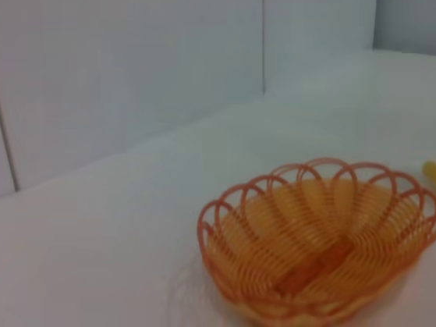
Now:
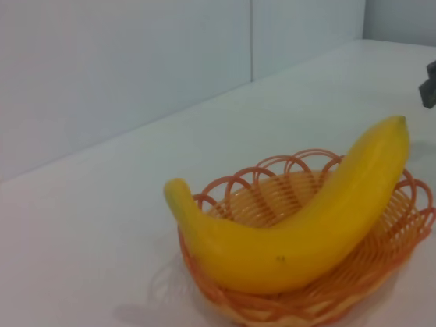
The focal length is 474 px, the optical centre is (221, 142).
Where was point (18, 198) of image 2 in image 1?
[42, 204]
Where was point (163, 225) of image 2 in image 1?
[181, 230]
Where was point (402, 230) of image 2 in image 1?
[410, 236]
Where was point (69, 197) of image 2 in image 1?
[91, 202]
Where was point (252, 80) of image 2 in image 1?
[264, 89]
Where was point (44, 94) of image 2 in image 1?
[66, 105]
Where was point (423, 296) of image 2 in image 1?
[431, 298]
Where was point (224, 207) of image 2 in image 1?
[239, 213]
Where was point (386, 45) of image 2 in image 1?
[396, 54]
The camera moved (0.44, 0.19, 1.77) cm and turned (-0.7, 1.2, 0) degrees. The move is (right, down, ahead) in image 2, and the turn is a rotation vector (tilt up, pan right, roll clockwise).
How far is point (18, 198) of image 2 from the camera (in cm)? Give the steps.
Match in image 1: (42, 204)
Lens distortion: small
With the camera's turn undone = (42, 204) rotated by (0.7, -1.2, 0) degrees = (31, 199)
Parallax in x = 31 - 18 = 13 px
Pixels from centre = 31 - 221 = -190 px
Depth = (focal length * move right - pixels from centre * move ahead) / parallax = (474 * 0.44 - (-190) * 1.77) / 13 = (208.56 - (-336.3)) / 13 = 544.86 / 13 = 41.9 cm
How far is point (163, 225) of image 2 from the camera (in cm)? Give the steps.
Match in image 1: (181, 230)
Lens distortion: small
With the camera's turn undone = (181, 230) rotated by (0.7, -1.2, 0) degrees = (171, 224)
Parallax in x = 171 - 163 = 8 px, too small to triangulate
Estimated depth ≈ 36.6 cm
